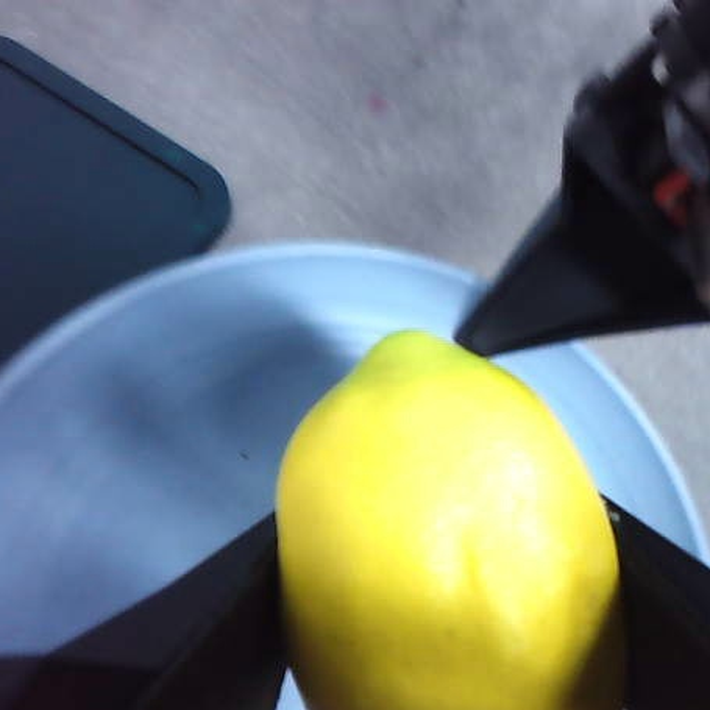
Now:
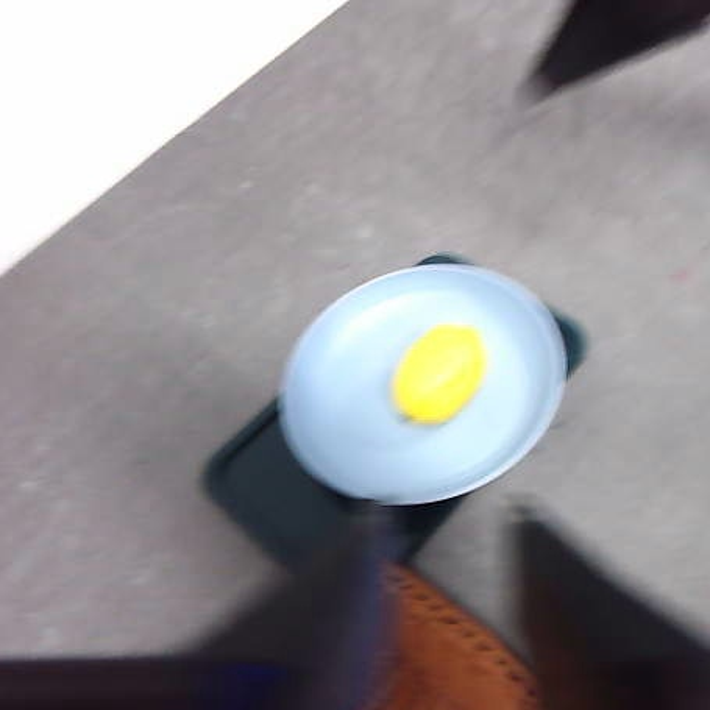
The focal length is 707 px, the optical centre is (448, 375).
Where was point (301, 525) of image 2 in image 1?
out of view
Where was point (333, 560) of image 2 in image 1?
on the gripper
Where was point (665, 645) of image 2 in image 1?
on the gripper
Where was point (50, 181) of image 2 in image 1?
out of view
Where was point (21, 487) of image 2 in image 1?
out of view
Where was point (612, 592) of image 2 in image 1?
on the gripper
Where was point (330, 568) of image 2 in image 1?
on the gripper
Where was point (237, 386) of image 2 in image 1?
out of view
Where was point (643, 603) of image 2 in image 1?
on the gripper
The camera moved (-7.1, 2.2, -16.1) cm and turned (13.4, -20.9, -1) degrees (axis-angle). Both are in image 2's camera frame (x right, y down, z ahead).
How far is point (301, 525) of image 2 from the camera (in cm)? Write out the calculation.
Same point in image 1: out of view, so can't triangulate
Estimated depth ≈ 48.4 cm
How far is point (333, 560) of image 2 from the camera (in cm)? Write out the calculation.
Same point in image 1: it moves with the camera, so can't triangulate
Estimated depth ≈ 10.2 cm
